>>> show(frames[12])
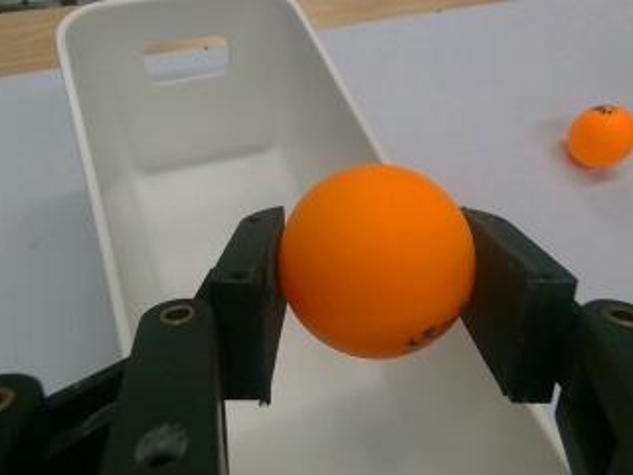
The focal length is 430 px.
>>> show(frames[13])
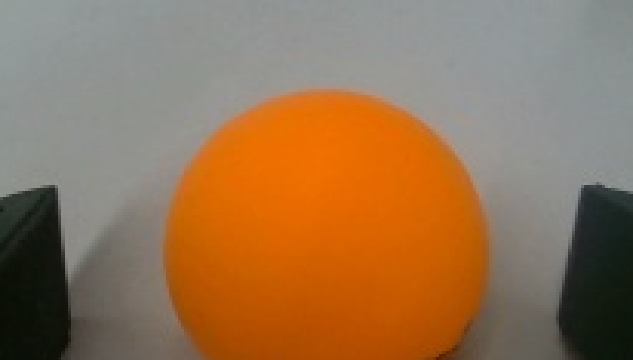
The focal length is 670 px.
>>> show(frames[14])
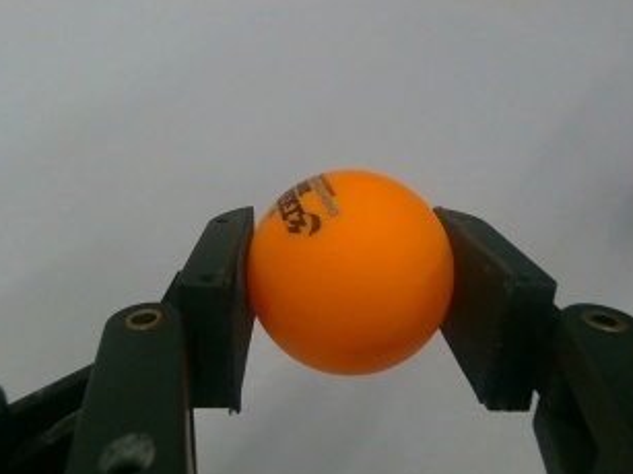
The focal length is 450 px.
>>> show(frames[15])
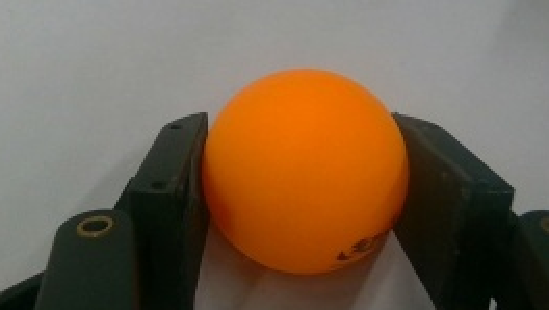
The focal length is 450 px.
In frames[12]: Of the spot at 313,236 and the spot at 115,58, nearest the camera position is the spot at 313,236.
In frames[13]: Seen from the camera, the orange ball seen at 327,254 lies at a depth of 6.8 cm.
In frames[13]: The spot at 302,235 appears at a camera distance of 6.8 cm.
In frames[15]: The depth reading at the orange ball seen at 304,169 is 7.0 cm.
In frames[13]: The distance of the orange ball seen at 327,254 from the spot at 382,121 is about 1.7 cm.
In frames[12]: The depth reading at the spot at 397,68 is 32.4 cm.
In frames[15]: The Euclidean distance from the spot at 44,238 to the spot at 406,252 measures 8.2 cm.
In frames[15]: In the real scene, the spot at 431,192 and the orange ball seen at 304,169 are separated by 2.5 cm, point to point.
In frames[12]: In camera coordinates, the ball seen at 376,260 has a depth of 8.1 cm.
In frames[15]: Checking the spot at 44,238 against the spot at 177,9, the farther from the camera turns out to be the spot at 177,9.
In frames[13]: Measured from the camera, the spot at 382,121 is 7.6 cm away.
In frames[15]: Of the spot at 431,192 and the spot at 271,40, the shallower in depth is the spot at 431,192.
